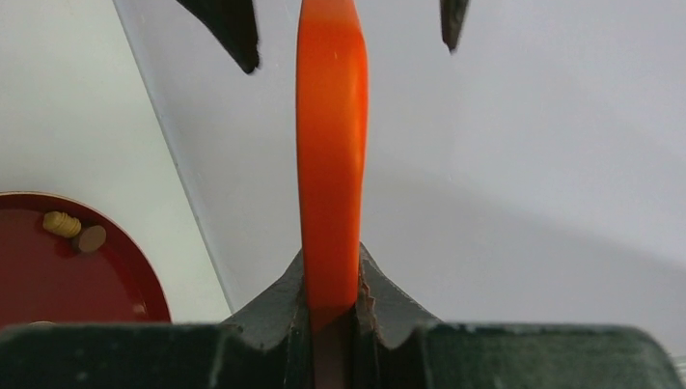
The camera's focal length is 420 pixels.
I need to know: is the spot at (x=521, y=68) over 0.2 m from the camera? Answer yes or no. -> Yes
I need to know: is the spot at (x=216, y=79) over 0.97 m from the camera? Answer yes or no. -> No
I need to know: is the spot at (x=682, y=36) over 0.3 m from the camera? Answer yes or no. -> Yes
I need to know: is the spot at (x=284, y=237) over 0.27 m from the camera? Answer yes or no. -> Yes
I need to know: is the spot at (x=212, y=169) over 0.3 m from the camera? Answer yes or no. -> Yes
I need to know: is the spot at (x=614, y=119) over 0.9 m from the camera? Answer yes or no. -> No
